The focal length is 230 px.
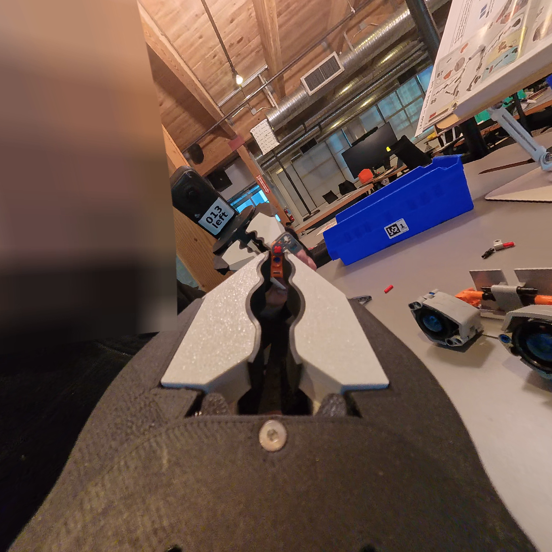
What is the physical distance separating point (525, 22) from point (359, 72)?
637.4 cm

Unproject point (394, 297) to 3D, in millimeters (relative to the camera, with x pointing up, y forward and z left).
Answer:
(-31, 326, -166)

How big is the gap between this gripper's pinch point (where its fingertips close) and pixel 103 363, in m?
0.22

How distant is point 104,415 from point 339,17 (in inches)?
224.73

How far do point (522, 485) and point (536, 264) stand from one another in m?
0.22

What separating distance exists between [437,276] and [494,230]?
0.12m

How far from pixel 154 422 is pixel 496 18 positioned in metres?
0.64

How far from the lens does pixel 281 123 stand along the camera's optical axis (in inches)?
180.77

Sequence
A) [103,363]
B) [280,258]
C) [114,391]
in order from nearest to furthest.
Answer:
[114,391]
[280,258]
[103,363]

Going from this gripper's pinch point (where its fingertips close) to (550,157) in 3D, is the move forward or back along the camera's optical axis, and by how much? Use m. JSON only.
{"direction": "forward", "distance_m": 0.229}

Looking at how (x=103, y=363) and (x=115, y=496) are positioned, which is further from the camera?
(x=103, y=363)

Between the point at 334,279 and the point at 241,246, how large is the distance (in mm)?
354

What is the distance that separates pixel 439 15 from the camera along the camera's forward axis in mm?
4379

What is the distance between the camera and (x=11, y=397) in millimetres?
176

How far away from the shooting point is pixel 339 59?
4.03m

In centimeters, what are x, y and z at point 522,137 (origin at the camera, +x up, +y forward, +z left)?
(22.9, 38.3, -40.8)

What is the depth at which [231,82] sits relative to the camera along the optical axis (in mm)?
3958

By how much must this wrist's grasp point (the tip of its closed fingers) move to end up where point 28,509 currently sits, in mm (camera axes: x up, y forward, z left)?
(-170, 1, 165)

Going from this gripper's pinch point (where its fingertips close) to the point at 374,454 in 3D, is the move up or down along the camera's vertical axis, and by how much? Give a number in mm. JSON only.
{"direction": "down", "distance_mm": 51}

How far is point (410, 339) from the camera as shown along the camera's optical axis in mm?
240

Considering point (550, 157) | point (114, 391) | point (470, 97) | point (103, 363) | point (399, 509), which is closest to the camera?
point (399, 509)

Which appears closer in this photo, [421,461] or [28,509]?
[421,461]

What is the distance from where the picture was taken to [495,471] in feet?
0.41

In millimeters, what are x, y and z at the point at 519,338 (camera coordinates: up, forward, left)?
(-39, 143, -151)

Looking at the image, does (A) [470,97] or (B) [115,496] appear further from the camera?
(A) [470,97]

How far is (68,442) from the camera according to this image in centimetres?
18.3

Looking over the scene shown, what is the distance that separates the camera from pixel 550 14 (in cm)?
27.3
